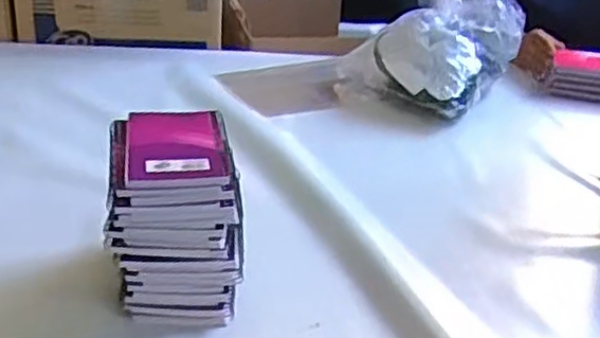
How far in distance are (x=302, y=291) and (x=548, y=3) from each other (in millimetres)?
1169

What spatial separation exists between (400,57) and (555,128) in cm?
27.0

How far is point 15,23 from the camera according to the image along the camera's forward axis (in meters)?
1.248

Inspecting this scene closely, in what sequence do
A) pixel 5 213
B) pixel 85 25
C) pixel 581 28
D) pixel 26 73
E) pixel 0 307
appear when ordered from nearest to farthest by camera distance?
pixel 0 307, pixel 5 213, pixel 26 73, pixel 85 25, pixel 581 28

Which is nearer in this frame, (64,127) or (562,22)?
(64,127)

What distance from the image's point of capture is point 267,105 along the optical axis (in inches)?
47.08

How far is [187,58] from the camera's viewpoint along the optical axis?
1234 mm

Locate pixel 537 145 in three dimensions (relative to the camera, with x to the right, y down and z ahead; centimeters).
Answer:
(34.9, -3.4, 106.7)

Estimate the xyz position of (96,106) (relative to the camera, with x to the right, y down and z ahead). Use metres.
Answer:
(-0.285, -0.087, 1.026)

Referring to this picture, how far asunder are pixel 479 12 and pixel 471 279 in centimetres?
58.8

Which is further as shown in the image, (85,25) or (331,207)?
(85,25)

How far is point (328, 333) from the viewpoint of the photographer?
632 millimetres

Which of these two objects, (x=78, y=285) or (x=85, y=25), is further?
(x=85, y=25)

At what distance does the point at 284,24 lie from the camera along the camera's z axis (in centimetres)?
164.1

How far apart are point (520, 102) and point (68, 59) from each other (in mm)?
751

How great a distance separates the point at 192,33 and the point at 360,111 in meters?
0.362

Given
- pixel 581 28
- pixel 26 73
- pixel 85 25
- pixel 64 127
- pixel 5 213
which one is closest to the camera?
pixel 5 213

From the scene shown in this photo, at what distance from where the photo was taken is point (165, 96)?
1.073 metres

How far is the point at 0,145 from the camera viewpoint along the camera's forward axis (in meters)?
0.902

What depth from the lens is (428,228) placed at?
32.26 inches

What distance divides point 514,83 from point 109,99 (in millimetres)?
682

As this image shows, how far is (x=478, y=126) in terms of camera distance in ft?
3.603

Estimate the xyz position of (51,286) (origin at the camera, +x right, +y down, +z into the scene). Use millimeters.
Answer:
(-224, 106, 657)
